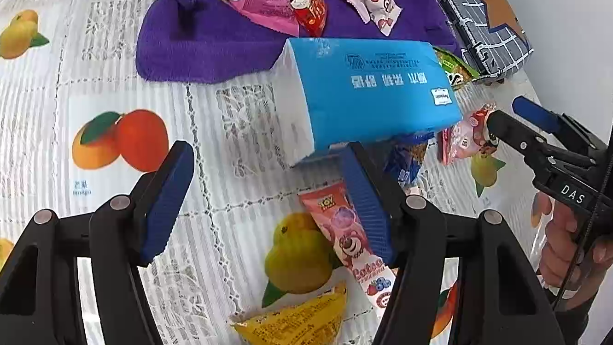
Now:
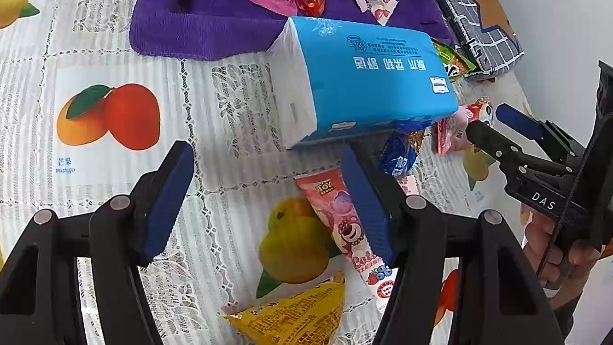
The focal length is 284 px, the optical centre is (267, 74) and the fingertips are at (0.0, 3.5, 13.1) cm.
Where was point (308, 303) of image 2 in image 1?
[309, 313]
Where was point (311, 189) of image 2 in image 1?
[314, 205]
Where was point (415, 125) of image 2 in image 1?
[416, 138]
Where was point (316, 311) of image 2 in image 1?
[315, 321]
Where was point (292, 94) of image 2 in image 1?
[292, 115]
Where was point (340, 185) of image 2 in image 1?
[341, 200]
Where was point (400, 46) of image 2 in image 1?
[400, 59]
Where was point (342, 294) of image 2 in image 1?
[343, 304]
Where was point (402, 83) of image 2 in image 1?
[402, 98]
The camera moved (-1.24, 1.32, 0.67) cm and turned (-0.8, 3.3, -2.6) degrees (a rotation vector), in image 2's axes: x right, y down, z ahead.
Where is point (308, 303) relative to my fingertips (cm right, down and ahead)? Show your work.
Same point in image 1: (309, 313)
Lens distortion: large, but it mostly cancels out here
With the camera's turn undone = (309, 313) rotated by (0.8, -3.3, 2.6) degrees = (281, 306)
Disparity in x = 281 - 308 = -27 px
Pixels from centre = 281 - 267 = 14 px
Depth = (focal length * move right - pixels from centre * move ahead) / disparity = (284 * (-1.24) - 14 * 0.67) / (-27) = (-352.16 - 9.38) / (-27) = -361.54 / (-27) = 13.4 cm
Right of the camera ≈ 2.6 cm
Down from the camera ≈ 14.4 cm
Offset = (right, down, depth) - fingertips = (2.6, 14.4, 13.4) - (0.0, 3.5, 13.1) = (2.6, 10.9, 0.3) cm
If I closed now, would that point be between the fingertips? no
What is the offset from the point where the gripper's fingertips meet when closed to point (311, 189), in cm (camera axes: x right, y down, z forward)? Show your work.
Same point in image 1: (314, 205)
Lens distortion: large, but it mostly cancels out here
With the camera's turn undone = (314, 205) rotated by (0.8, -3.3, 2.6) degrees = (291, 201)
Disparity in x = 291 - 311 = -20 px
Pixels from centre = 291 - 267 = 24 px
Depth = (focal length * move right - pixels from centre * move ahead) / disparity = (284 * (-1.24) - 24 * 0.67) / (-20) = (-352.16 - 16.08) / (-20) = -368.24 / (-20) = 18.4 cm
Right of the camera ≈ 3.0 cm
Down from the camera ≈ 8.0 cm
Offset = (right, down, depth) - fingertips = (3.0, 8.0, 18.4) - (0.0, 3.5, 13.1) = (3.0, 4.5, 5.3) cm
If I closed now, would that point be between the fingertips? no
